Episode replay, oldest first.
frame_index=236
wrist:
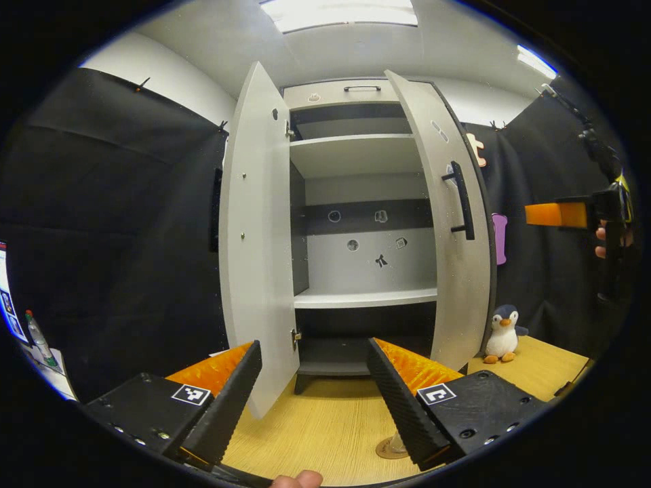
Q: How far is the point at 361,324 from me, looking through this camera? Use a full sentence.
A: The distance between the lens and the point at 361,324 is 664 mm.
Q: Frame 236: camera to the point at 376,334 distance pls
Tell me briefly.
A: The depth of the point at 376,334 is 654 mm.
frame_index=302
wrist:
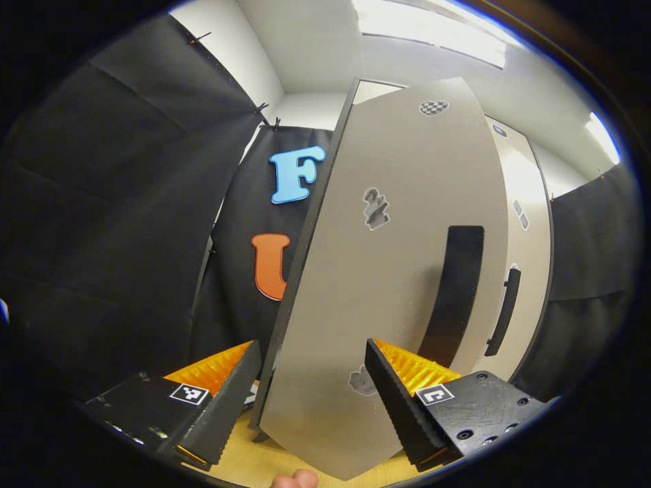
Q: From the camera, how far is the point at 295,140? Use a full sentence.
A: The range from the camera to the point at 295,140 is 993 mm.
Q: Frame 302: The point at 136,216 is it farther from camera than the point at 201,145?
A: No
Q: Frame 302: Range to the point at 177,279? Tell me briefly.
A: The point at 177,279 sits 653 mm from the camera.
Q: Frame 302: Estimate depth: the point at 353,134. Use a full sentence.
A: The range from the camera to the point at 353,134 is 315 mm.
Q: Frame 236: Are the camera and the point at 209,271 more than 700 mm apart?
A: Yes
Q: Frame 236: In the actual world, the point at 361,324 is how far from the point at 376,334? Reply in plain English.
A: Straight-line distance, the point at 361,324 to the point at 376,334: 68 mm.
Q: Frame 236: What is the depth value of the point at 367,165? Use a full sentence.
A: In camera coordinates, the point at 367,165 has a depth of 630 mm.
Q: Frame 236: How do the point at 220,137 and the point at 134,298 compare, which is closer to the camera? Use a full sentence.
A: Depth-wise, of the point at 220,137 and the point at 134,298, the nearer is the point at 134,298.
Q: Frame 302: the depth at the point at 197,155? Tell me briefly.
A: The depth of the point at 197,155 is 653 mm.
